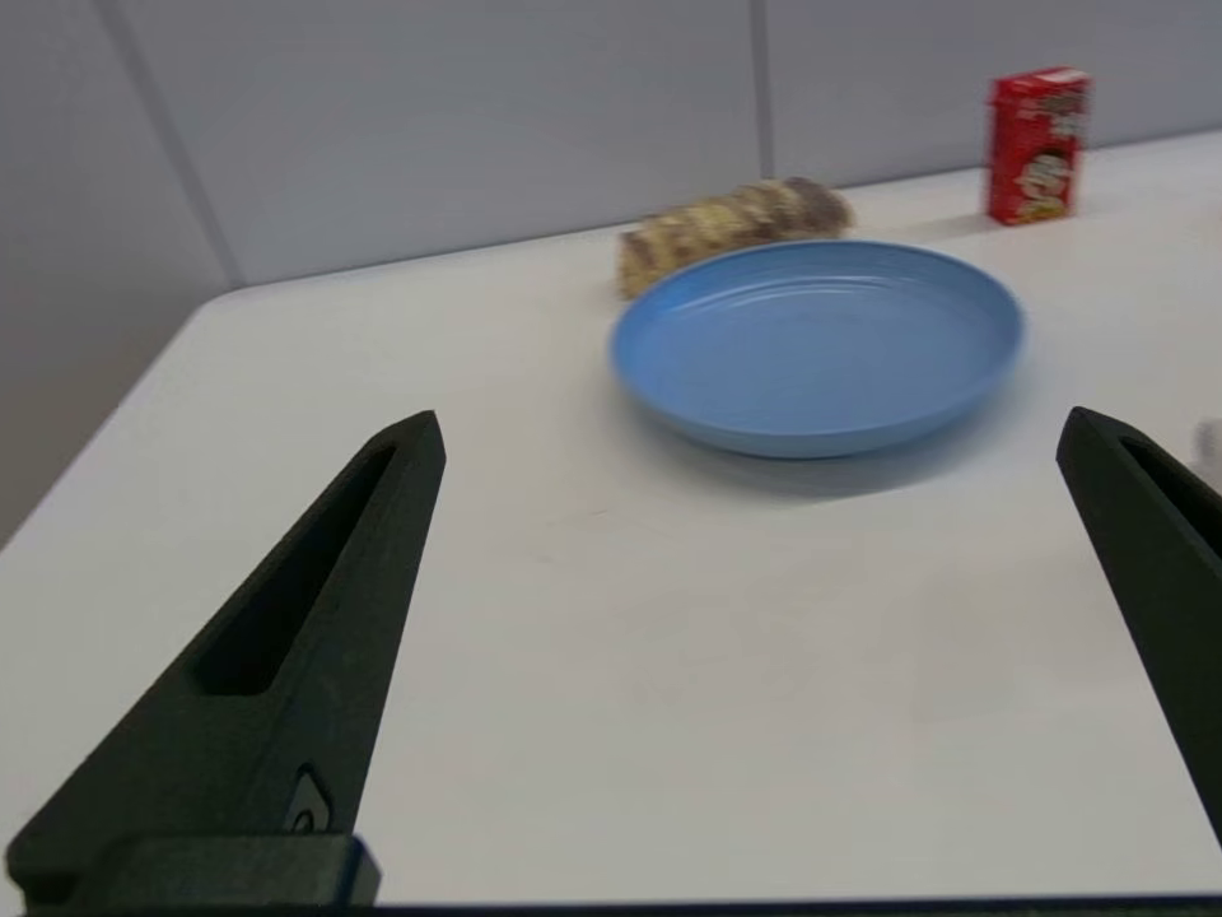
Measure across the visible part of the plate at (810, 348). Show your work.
Real span ≈ 19.2 cm
Edge pixels: (611, 349), (1018, 349)
Apparent span = 1018 - 611 = 407 px
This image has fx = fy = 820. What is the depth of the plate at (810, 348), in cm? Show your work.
Distance from the camera = focal length × real span / apparent span = 820 × 19.2 / 407 = 38.7 cm
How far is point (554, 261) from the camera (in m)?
0.576
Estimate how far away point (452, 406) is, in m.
0.430
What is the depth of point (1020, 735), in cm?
23.7
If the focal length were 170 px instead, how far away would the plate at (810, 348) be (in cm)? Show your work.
Distance from the camera = focal length × real span / apparent span = 170 × 19.2 / 407 = 8.0 cm
